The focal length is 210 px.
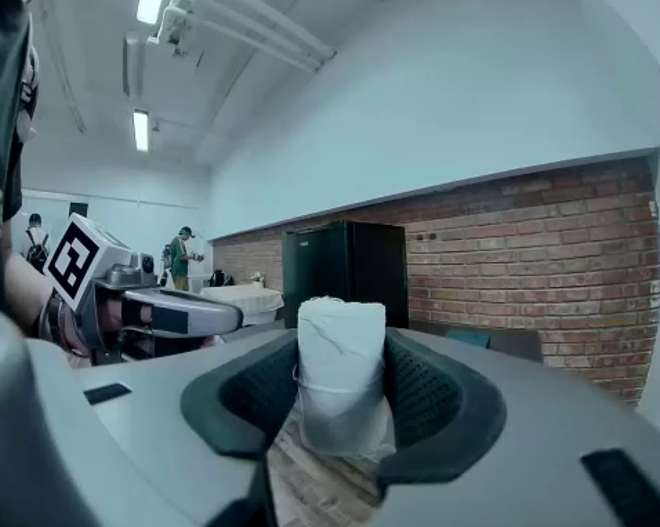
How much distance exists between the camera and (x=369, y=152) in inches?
42.52

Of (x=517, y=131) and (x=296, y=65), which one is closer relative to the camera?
(x=517, y=131)

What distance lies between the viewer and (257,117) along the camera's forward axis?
233.3 centimetres

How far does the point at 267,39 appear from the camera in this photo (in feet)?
3.583

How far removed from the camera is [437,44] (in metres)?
0.671

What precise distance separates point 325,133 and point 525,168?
1293 millimetres

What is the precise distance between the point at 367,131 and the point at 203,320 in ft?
4.202

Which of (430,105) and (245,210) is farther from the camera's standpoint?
(245,210)

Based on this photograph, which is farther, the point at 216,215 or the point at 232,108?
the point at 216,215

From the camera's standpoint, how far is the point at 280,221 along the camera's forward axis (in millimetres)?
1826

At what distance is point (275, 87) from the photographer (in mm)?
1993

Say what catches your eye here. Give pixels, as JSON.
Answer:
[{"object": "small white roll", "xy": [341, 340]}]

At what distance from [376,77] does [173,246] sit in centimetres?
388.0

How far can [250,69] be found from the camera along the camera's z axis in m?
1.694

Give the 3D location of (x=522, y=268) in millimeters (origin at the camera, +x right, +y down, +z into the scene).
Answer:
(808, 53, 687)

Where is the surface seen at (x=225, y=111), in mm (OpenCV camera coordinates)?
(-1599, -2180, 2412)

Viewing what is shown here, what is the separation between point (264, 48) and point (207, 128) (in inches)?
90.29

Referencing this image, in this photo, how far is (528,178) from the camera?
2.037 feet
